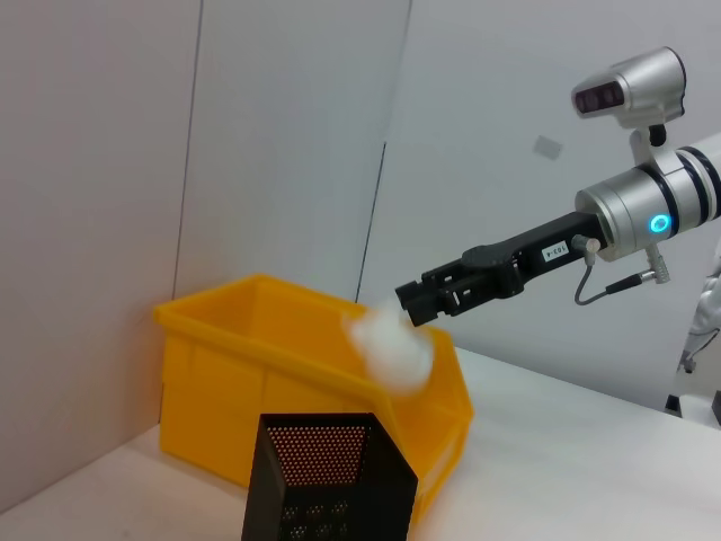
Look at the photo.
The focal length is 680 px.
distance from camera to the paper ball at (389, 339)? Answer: 53.2cm
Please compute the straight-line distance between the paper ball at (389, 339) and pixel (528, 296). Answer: 37.1cm
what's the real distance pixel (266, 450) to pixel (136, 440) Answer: 22.1cm
